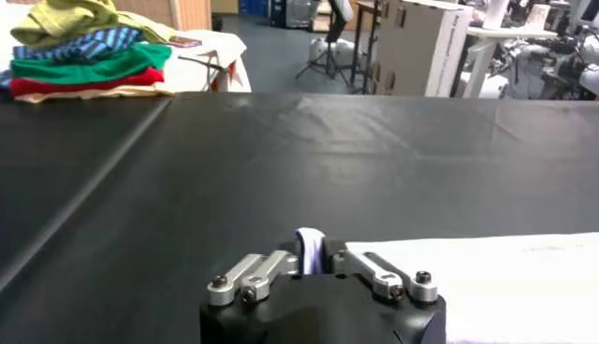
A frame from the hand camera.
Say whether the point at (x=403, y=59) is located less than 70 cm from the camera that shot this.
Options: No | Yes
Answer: No
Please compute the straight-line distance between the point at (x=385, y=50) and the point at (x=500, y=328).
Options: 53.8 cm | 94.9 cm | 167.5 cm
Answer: 167.5 cm
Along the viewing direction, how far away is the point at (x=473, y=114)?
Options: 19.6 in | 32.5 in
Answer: 19.6 in
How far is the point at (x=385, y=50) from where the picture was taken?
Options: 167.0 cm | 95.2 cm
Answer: 167.0 cm
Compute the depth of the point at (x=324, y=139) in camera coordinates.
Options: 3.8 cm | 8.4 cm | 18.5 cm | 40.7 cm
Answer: 40.7 cm
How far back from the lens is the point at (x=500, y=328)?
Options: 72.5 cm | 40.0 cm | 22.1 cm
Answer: 22.1 cm
